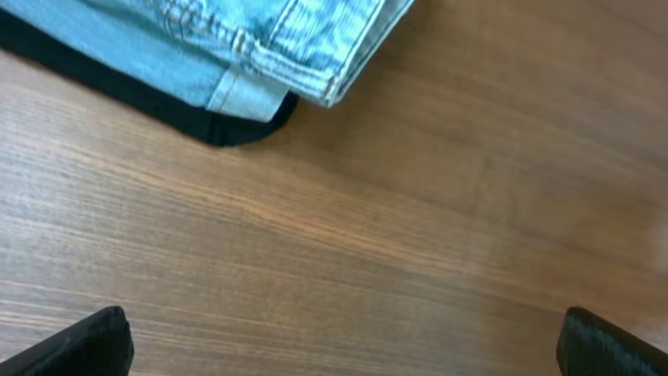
If I'm looking through this camera, how far away is the surface at (104, 79)? Roughly is fine.
Answer:
~25 centimeters
For this image, is the camera closer to the surface at (363, 12) or not, when compared with the surface at (431, 111)? Reply YES or NO.
Answer:
YES
I'd like the distance from the camera to the surface at (357, 322). Roughly is fine.
Answer:
~29 centimeters
